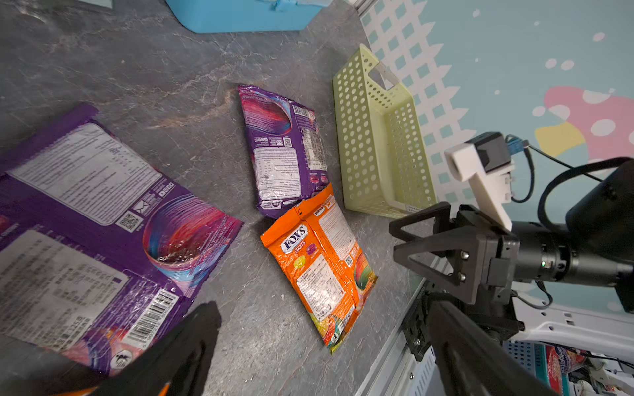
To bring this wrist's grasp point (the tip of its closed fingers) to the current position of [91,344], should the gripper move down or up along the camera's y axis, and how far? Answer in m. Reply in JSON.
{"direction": "down", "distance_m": 0.044}

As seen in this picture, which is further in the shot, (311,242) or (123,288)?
(311,242)

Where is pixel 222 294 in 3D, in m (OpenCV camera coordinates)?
(-0.097, 0.096, 0.221)

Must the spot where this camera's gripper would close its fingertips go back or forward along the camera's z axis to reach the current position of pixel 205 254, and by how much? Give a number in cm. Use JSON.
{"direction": "forward", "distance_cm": 10.5}

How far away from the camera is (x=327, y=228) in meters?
0.31

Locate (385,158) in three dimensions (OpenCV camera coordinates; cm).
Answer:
(15.6, -7.5, 52.8)

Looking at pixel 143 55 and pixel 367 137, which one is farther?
pixel 367 137

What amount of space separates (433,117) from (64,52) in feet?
2.42

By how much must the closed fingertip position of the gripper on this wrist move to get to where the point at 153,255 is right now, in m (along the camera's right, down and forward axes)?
(-0.129, -0.005, 0.076)

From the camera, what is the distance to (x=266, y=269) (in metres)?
0.26

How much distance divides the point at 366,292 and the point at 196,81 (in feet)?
1.13

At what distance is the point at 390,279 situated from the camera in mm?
415

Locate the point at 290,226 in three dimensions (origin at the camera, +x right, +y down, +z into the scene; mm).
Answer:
(-38, 41, 281)

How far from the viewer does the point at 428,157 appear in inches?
27.28

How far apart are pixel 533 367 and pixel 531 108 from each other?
0.63 metres

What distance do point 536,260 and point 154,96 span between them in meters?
0.41

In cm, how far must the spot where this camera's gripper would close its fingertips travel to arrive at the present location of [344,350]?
26.1

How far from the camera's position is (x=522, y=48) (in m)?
0.51

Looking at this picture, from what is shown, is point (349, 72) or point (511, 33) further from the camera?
point (511, 33)

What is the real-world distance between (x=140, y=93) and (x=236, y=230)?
0.517 ft

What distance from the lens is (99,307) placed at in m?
0.15

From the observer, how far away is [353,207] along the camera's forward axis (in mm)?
371

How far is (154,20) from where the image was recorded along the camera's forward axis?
0.25 m

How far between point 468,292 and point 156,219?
0.932 feet

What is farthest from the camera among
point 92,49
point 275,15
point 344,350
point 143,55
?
point 275,15

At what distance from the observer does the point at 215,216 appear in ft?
0.71

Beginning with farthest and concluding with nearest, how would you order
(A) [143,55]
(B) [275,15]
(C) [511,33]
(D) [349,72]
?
(C) [511,33] → (D) [349,72] → (B) [275,15] → (A) [143,55]
